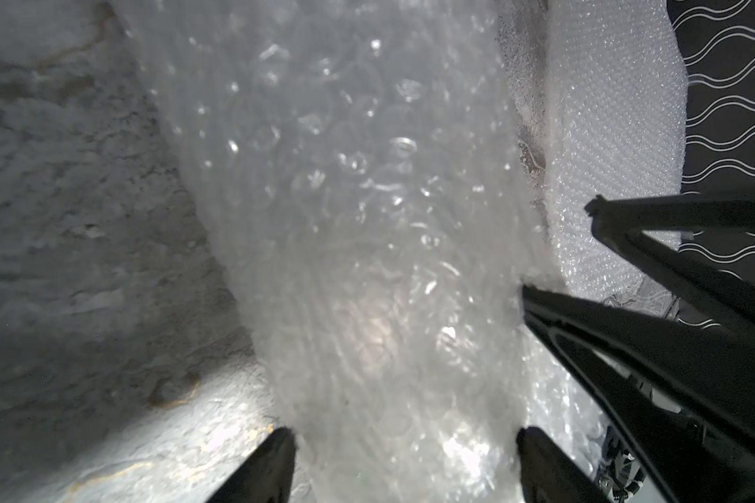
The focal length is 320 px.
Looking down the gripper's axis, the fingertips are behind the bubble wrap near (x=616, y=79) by 29 centimetres.
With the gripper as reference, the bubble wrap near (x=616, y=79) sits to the right.
